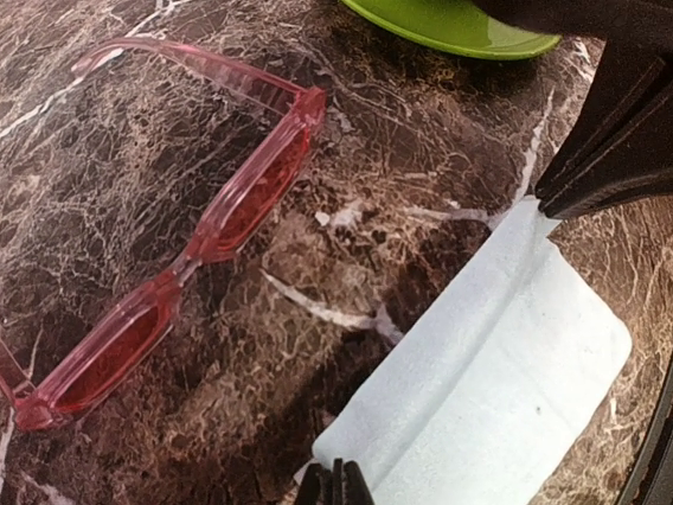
| depth at the point at (x=331, y=500) (cm) | 7.6 |
| point-to-point distance the point at (x=111, y=449)–the point at (x=353, y=88) (cm) | 18.4 |
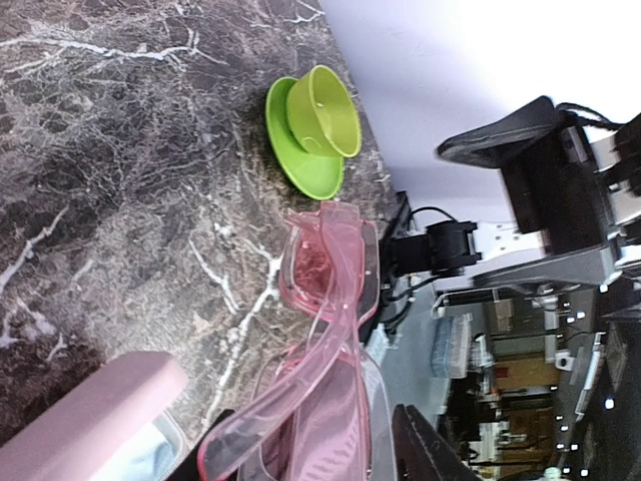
| depth at the point at (x=604, y=172) (cm) | 16.3 |
| point-to-point distance the point at (x=253, y=284)–the point at (x=476, y=425) (cm) | 377.2 |
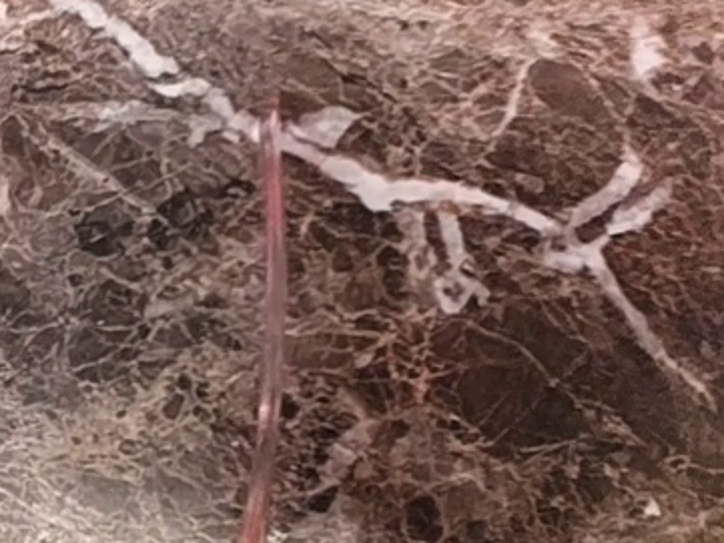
| depth at the point at (x=275, y=89) (cm) | 14.1 |
| point-to-point distance the point at (x=510, y=423)–the point at (x=41, y=85) (cm) | 12.7 |
